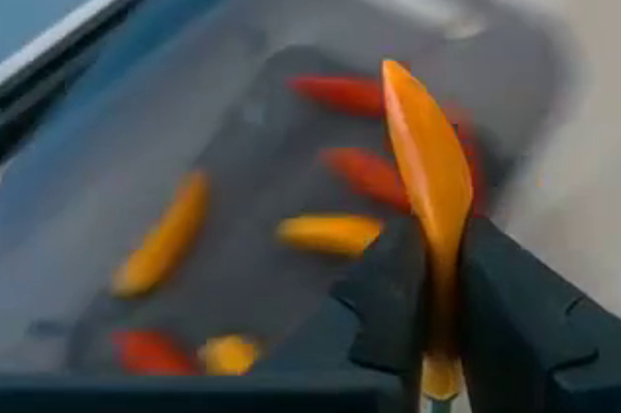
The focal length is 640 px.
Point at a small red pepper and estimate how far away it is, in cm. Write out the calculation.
Position in the image: (150, 354)
Opposite edges: (118, 353), (185, 353)
Size in pixels = 185 - 118 = 67 px
Real size ≈ 2.5 cm
Distance from the camera = focal length * real size / size in pixels = 640 * 2.5 / 67 = 23.9 cm
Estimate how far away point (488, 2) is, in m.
0.30
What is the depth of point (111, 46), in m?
0.30
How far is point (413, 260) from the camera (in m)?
0.09
